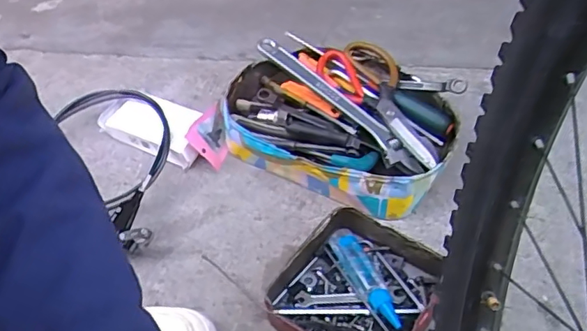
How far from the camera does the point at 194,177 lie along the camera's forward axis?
74.1 centimetres

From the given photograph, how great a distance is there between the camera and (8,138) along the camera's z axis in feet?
0.97

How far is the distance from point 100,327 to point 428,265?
403 mm

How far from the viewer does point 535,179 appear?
1.285 feet

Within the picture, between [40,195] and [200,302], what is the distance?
0.35m

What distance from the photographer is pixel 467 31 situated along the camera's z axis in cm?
96.5

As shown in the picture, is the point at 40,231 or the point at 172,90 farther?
the point at 172,90

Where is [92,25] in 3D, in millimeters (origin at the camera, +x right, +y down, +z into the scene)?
(-392, -272, 1039)

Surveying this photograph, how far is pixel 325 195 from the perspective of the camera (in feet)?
2.29

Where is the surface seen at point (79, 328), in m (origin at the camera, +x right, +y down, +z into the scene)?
(-0.112, 0.085, 0.278)

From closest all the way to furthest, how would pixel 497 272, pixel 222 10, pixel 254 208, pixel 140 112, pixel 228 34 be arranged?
1. pixel 497 272
2. pixel 254 208
3. pixel 140 112
4. pixel 228 34
5. pixel 222 10

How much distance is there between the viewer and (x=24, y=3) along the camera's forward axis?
1.12 metres

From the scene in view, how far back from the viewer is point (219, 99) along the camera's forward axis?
0.81 m

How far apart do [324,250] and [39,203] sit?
38.7 cm

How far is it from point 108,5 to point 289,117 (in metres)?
0.58

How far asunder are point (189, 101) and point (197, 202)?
194mm

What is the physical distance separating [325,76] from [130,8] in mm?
523

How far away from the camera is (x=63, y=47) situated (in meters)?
1.00

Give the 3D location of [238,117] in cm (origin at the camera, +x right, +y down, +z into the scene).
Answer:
(-7.6, -6.6, 73.9)

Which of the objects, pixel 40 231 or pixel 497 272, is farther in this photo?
pixel 497 272

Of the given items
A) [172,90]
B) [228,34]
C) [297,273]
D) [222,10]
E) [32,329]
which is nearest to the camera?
[32,329]

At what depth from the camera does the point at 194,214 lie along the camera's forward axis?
0.70 meters

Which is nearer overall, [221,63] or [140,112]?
[140,112]
